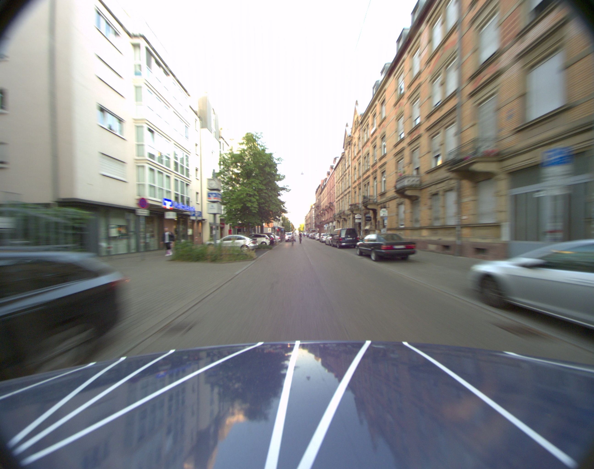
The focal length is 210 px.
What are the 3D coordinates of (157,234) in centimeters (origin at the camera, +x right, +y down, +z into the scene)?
(-1128, -20, 1674)

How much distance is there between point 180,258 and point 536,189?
15.6 metres

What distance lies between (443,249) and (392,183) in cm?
870

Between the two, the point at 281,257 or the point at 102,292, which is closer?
the point at 102,292

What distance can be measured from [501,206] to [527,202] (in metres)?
0.80

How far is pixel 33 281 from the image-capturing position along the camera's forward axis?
2223 millimetres

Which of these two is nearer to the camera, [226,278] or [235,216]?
[226,278]

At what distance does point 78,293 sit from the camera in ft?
8.48

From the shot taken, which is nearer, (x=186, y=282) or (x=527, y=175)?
(x=186, y=282)

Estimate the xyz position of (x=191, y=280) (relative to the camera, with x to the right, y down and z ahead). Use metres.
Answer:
(-3.77, 1.55, 7.38)

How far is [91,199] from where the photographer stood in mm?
11440

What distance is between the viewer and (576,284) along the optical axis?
288 cm

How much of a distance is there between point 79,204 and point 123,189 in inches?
135

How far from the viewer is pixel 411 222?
51.9 ft

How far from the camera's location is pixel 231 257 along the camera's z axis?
38.0 feet

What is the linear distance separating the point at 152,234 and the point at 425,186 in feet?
69.4

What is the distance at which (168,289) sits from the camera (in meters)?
6.29

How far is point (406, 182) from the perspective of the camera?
47.5ft

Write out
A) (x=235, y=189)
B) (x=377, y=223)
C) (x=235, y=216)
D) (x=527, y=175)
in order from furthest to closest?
(x=377, y=223) > (x=235, y=216) > (x=235, y=189) > (x=527, y=175)

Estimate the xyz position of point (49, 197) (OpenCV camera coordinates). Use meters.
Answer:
(-12.60, -1.98, 10.58)

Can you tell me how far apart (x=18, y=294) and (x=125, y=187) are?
1501cm

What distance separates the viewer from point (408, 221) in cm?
1632

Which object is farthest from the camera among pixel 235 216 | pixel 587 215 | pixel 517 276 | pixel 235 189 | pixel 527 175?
pixel 235 216
